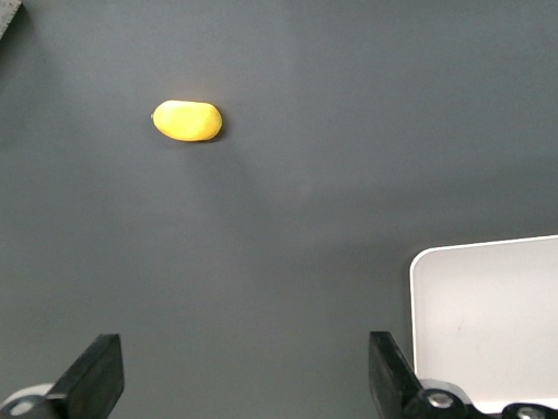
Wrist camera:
Camera distance of point column 236, row 94?

54.1 centimetres.

What is the distance between point column 524, row 243 and point column 313, row 68, measured point to point?

37.4 centimetres.

tray visible? (yes/no)

Yes.

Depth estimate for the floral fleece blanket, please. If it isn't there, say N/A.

N/A

